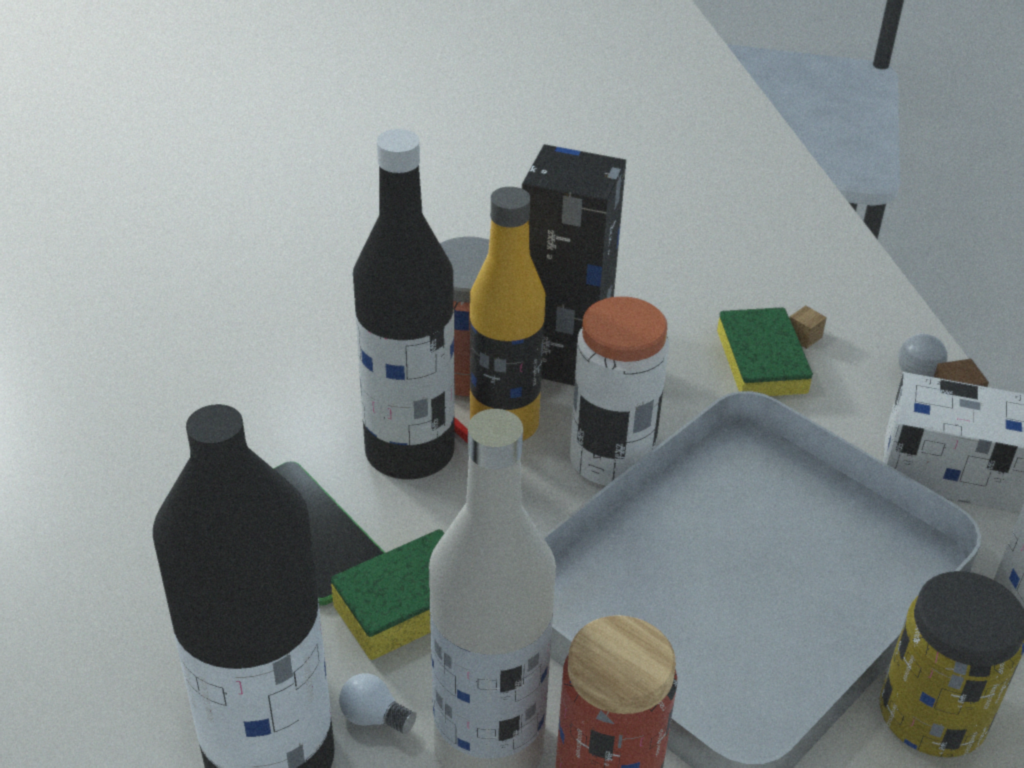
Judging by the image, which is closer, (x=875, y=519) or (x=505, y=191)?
(x=505, y=191)

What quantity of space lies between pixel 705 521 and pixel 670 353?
0.691 feet

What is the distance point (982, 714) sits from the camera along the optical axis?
913mm

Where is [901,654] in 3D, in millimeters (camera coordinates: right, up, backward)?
(261, -182, -924)

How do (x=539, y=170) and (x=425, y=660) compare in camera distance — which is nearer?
(x=425, y=660)

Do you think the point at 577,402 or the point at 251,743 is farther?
the point at 577,402

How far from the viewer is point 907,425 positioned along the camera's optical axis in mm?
1094

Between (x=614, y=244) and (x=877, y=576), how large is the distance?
0.347m

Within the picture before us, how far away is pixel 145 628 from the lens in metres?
1.016

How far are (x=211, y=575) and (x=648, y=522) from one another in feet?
1.461

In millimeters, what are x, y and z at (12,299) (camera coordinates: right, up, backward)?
(-472, 80, -1300)

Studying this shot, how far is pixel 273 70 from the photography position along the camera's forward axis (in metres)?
1.632

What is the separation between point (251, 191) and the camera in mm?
1443

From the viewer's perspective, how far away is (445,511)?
3.643 feet

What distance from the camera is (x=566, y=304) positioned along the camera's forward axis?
3.833 ft

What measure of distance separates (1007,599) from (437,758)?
394 mm

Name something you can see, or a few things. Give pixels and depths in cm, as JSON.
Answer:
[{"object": "sponge", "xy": [764, 351], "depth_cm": 123.0}, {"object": "bottle", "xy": [507, 317], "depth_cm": 107.7}]

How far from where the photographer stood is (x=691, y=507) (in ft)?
3.660
